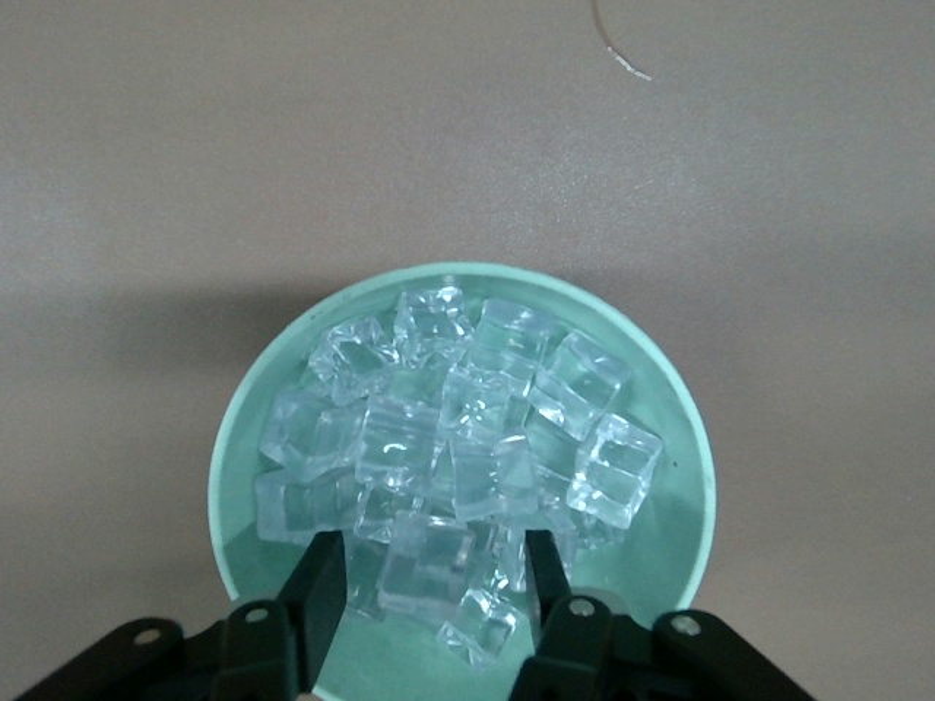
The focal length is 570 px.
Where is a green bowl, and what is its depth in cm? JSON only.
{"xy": [390, 657], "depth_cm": 17.3}
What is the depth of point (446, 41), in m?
0.180
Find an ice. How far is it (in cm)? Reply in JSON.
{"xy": [618, 456], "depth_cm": 16.6}
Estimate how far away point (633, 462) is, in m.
0.166
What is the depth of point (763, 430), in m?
0.202
